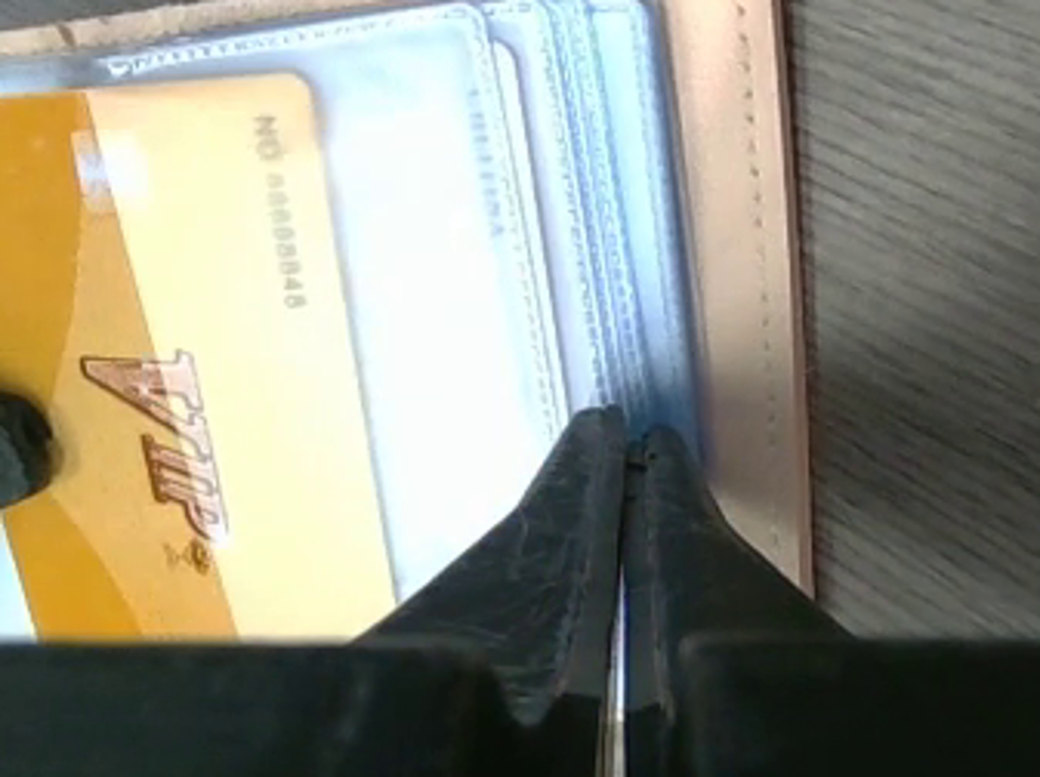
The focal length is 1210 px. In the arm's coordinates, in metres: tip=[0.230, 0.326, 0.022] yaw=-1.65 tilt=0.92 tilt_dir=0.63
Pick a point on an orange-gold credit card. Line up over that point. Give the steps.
Orange-gold credit card: at (131, 238)
Spot straight below the gripper: (669, 429)
Gap right in the image ≈ -0.052 m
Gap up in the image ≈ 0.025 m
Image right, in the arm's axes = (cos(yaw), sin(yaw)) = (cos(-1.65), sin(-1.65)) = (-0.079, -0.997)
Image up, in the arm's axes = (-sin(yaw), cos(yaw)) = (0.997, -0.079)
Move = gap right · image right + gap up · image up = -0.052 · (-0.079, -0.997) + 0.025 · (0.997, -0.079) = (0.029, 0.050) m
Target = tip + move = (0.230, 0.326) + (0.029, 0.050) = (0.259, 0.376) m
Distance to move = √(0.029² + 0.050²) = 0.058 m
Lined up before moving (within 0.02 m)? 0.058 ≥ 0.02, so no
